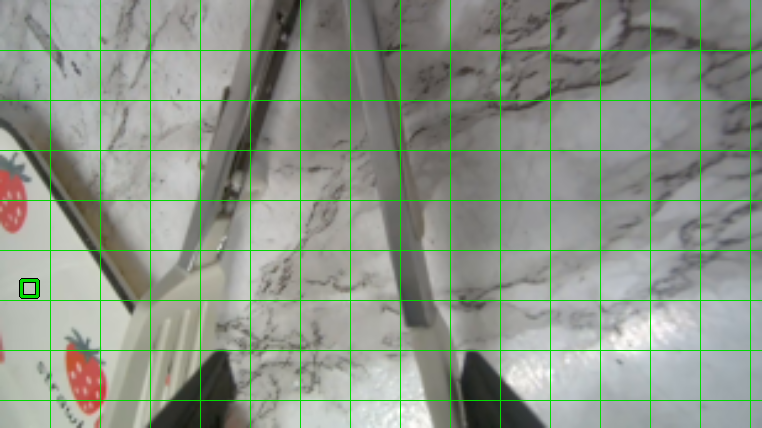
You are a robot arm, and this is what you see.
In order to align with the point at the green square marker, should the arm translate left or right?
It's left for the point at the green square marker.
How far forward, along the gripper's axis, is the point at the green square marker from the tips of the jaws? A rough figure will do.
It's 136 mm.
